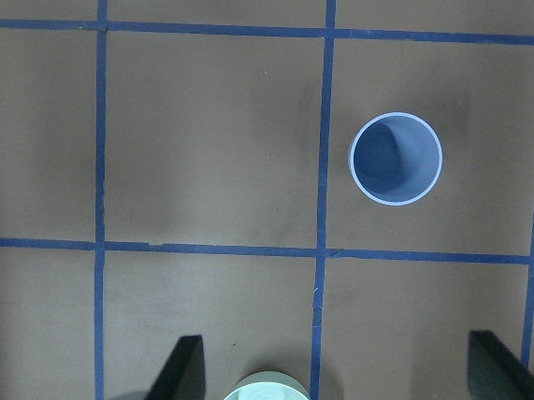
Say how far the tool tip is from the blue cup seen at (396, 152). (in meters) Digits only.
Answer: 0.33
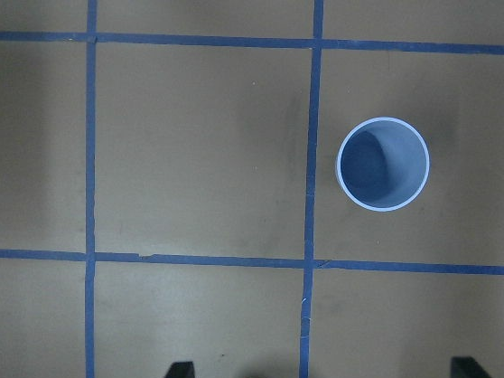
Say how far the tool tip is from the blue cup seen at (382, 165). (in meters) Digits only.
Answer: 0.33
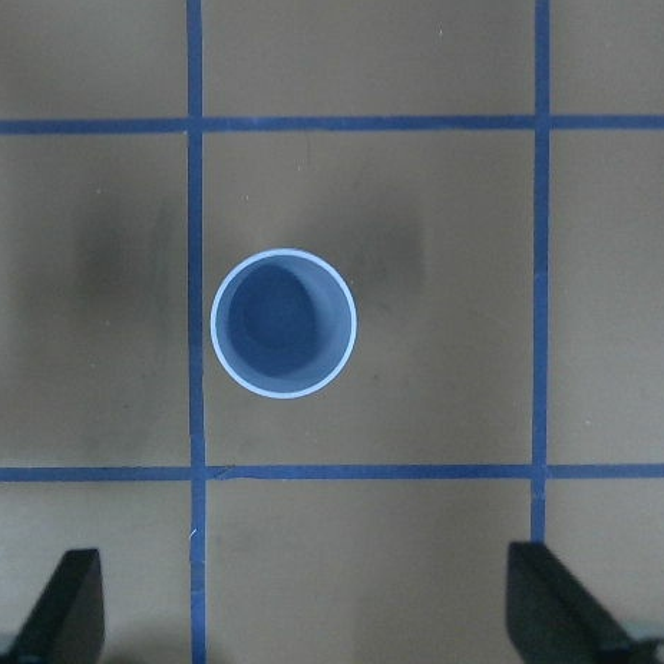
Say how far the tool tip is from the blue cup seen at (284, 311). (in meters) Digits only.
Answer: 0.30
